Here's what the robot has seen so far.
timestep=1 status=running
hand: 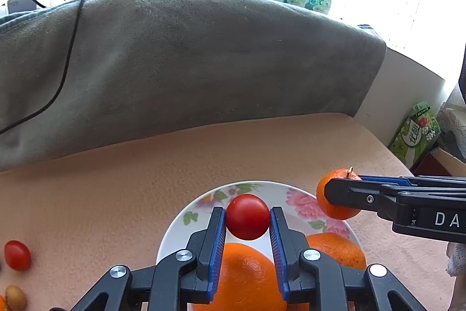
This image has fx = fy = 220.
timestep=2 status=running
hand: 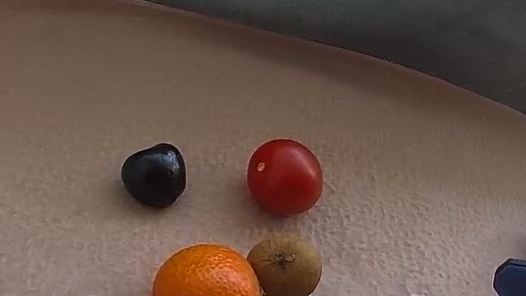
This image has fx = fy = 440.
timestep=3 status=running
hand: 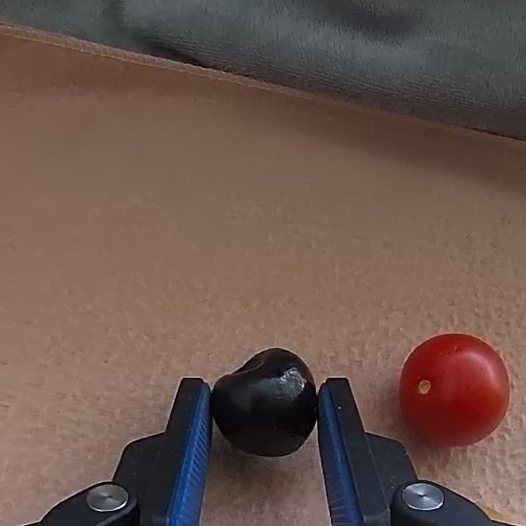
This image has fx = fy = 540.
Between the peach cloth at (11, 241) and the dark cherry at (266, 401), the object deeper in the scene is the peach cloth.
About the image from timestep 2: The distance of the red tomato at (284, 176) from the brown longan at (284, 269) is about 4 cm.
